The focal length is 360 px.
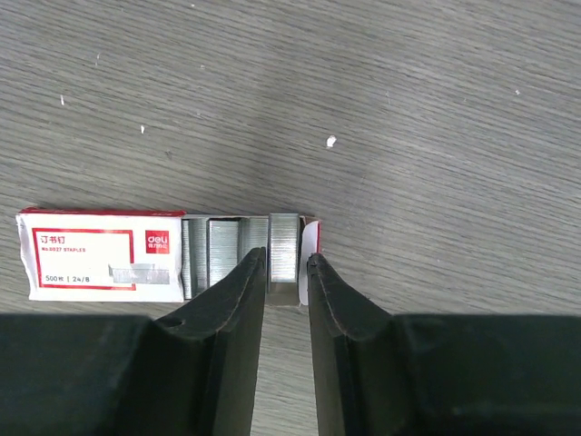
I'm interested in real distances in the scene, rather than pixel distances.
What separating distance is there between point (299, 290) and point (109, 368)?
12.5 centimetres

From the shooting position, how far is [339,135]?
152 mm

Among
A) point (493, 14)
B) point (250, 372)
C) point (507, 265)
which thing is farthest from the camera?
point (507, 265)

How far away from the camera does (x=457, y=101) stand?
15.0 cm

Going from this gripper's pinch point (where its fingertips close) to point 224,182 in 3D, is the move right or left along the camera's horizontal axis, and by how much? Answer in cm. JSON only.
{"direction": "left", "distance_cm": 2.7}

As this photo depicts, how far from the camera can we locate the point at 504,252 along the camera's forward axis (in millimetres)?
164

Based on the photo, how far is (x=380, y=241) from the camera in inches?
6.37

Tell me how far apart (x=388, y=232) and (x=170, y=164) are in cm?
10.1

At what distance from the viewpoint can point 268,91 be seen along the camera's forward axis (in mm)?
148

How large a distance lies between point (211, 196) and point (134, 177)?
34 mm

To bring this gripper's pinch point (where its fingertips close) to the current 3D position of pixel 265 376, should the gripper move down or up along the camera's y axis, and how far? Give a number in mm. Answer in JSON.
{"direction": "down", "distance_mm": 60}

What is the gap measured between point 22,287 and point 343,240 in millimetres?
151

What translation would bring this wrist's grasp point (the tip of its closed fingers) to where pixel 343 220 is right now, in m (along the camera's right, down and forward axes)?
(0.026, -0.017, 0.010)

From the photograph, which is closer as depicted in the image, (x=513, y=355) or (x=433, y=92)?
(x=513, y=355)

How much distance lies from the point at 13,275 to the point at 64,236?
4.1 cm

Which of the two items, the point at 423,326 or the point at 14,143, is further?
the point at 14,143

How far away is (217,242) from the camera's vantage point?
5.98 inches

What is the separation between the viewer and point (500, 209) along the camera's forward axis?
0.524 ft

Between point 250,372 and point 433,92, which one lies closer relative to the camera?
point 250,372

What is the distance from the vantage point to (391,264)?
0.164m

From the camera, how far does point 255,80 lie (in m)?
0.147

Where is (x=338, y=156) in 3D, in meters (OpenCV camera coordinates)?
(0.020, -0.026, 0.154)

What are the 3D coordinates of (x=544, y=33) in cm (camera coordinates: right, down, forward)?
(10.4, -7.6, 14.5)

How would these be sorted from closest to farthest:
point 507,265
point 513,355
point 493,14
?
point 513,355 → point 493,14 → point 507,265

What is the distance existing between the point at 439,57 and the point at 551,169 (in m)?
0.071

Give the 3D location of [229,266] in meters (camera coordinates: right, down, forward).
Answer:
(-0.027, 0.021, 0.155)

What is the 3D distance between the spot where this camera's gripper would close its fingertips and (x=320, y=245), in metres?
0.020
